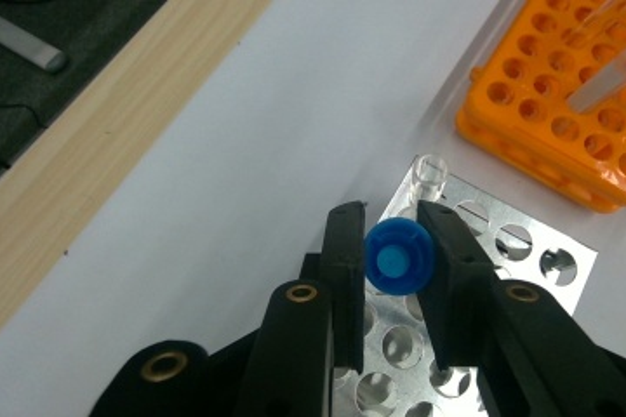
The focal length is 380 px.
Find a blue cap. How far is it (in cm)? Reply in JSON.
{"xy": [399, 247], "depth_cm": 8.9}
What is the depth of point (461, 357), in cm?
8.0
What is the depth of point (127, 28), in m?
1.141
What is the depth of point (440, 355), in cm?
8.1
